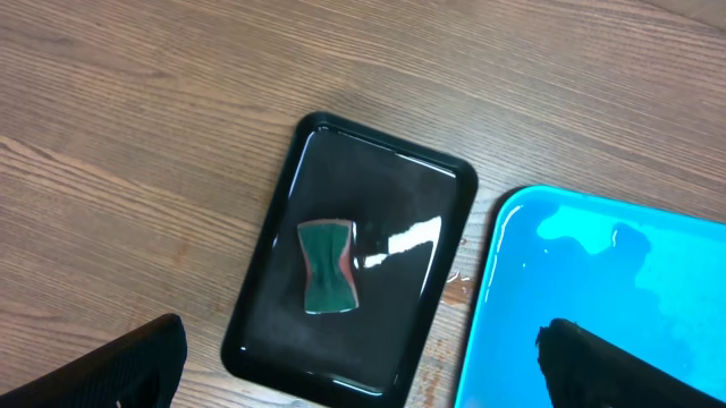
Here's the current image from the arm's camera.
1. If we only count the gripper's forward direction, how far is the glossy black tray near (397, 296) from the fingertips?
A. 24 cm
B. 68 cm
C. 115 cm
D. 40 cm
A. 24 cm
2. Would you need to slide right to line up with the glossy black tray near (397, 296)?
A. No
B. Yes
B. Yes
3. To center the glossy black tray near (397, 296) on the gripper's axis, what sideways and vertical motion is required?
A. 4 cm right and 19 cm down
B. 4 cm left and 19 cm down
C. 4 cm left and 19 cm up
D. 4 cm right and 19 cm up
A. 4 cm right and 19 cm down
